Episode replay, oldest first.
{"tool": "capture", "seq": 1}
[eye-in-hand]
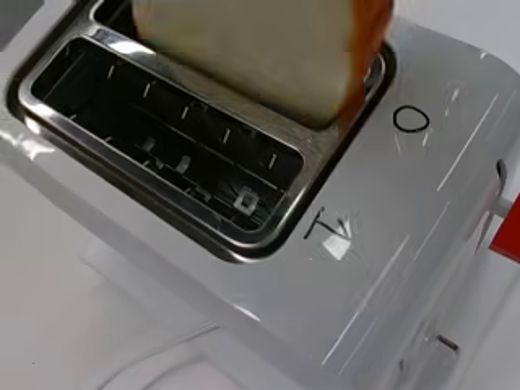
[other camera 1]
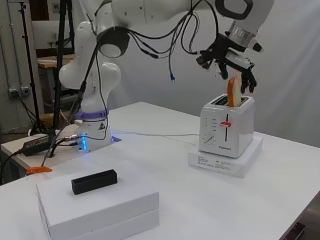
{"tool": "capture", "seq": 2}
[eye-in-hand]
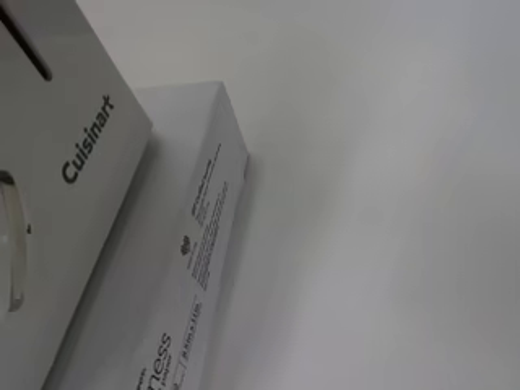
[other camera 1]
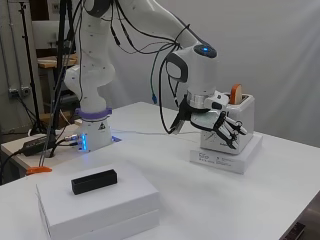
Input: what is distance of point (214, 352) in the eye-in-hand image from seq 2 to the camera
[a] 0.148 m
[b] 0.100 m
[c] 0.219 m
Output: [c]
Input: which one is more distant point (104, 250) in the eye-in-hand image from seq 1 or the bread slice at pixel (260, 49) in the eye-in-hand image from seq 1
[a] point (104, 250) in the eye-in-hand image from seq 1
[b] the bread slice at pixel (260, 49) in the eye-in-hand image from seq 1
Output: [a]
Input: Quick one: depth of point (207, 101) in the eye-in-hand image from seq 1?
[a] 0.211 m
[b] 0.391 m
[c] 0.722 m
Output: [a]
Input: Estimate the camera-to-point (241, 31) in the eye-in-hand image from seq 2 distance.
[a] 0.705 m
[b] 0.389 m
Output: [b]
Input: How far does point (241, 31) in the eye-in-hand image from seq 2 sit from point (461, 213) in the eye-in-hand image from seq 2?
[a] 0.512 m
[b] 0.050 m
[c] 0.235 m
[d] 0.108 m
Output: [c]
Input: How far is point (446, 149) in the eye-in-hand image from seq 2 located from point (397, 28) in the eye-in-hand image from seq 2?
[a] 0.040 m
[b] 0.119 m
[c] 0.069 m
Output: [b]
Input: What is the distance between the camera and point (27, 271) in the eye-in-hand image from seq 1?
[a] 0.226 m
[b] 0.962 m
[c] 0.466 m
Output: [c]
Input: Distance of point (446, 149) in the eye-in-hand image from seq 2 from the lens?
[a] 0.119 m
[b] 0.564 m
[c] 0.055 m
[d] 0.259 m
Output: [d]
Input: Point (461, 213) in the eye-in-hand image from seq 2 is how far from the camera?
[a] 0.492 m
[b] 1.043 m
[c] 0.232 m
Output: [c]
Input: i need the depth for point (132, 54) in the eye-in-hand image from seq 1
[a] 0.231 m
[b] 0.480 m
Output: [a]
